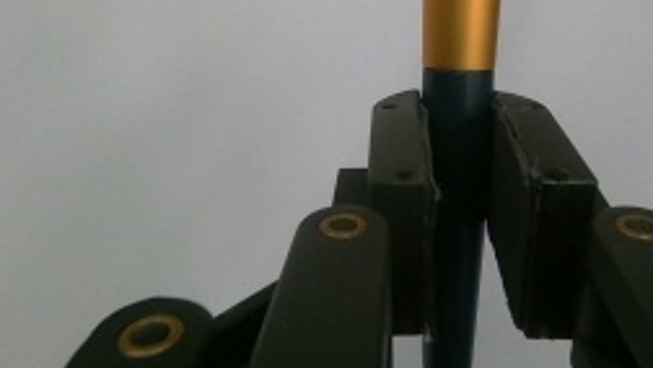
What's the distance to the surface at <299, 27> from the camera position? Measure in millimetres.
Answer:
That's 206 millimetres.
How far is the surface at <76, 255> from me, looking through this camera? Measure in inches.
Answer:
Looks like 7.3 inches.
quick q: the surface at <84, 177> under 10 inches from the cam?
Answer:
Yes.
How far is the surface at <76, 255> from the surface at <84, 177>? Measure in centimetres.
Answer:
Around 2.5 centimetres, point to point.
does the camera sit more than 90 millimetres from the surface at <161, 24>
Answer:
Yes.
